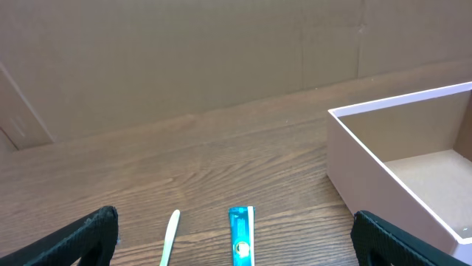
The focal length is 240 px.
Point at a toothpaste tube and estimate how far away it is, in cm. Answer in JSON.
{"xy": [241, 213], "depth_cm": 30.0}
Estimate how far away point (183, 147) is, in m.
0.478
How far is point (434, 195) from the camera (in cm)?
28.2
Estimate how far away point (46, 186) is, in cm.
44.5
